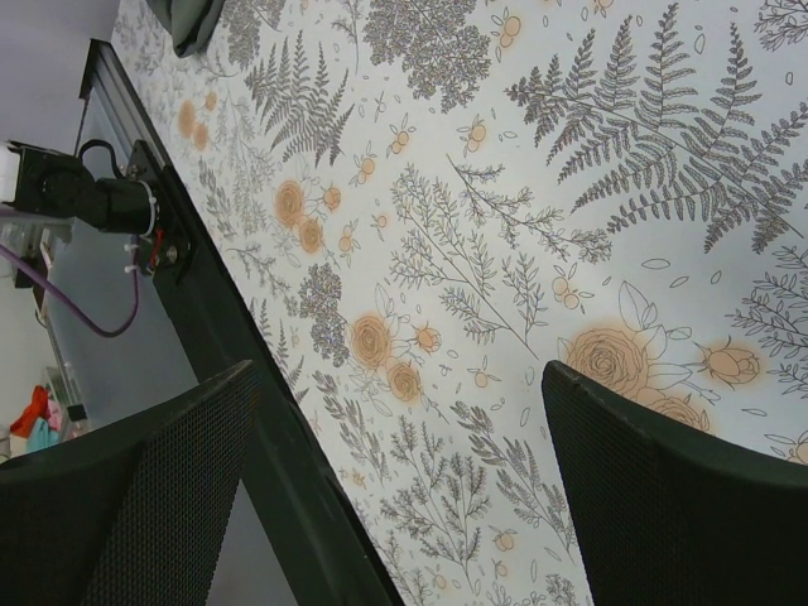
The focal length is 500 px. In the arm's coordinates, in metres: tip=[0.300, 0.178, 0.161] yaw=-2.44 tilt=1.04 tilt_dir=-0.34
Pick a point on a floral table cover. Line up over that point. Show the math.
Floral table cover: pixel (505, 190)
Going straight down, the gripper lands at: (587, 337)
Offset right in the picture: about -0.047 m
Offset up in the picture: about 0.082 m
Picture right, in the arm's axes = (cos(yaw), sin(yaw)) = (cos(-2.44), sin(-2.44)) = (-0.764, -0.645)
Picture up, in the arm's axes = (-sin(yaw), cos(yaw)) = (0.645, -0.764)
Move = offset right * picture right + offset up * picture up = -0.047 * (-0.764, -0.645) + 0.082 * (0.645, -0.764) = (0.089, -0.032) m
Goal = tip + move = (0.300, 0.178) + (0.089, -0.032) = (0.389, 0.146) m
Distance to move = sqrt(0.089^2 + (-0.032)^2) = 0.095 m
Lined up to begin with (within 0.02 m)? 0.095 >= 0.02, so no
